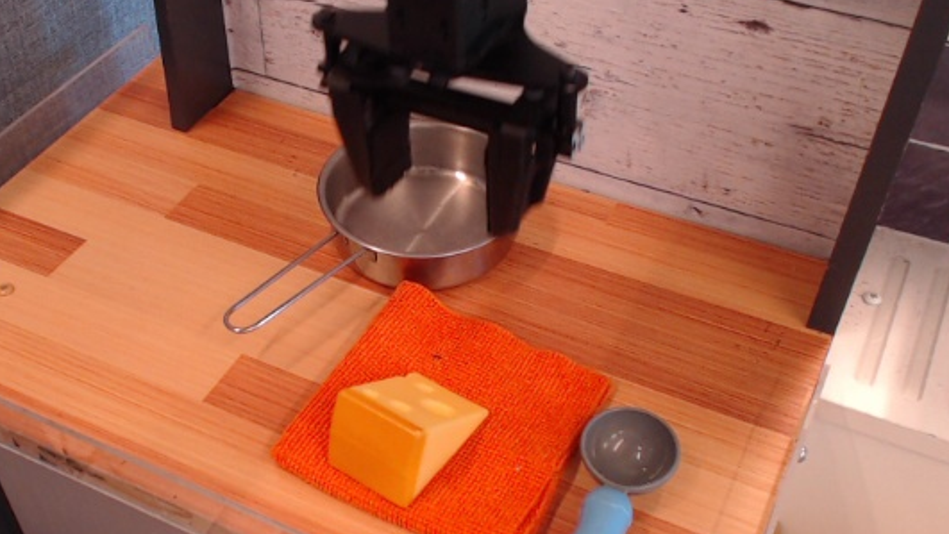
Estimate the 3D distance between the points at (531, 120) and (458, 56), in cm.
3.1
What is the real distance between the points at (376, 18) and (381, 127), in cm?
4.0
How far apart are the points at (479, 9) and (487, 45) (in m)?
0.016
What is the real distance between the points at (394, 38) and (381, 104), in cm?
3.6
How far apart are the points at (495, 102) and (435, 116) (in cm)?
2.3
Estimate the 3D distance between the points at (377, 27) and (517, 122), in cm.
6.1
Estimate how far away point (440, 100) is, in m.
0.370
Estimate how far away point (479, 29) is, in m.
0.348
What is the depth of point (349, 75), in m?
0.378
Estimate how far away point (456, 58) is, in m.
0.345
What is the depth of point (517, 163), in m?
0.356
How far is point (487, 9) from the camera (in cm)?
34.8
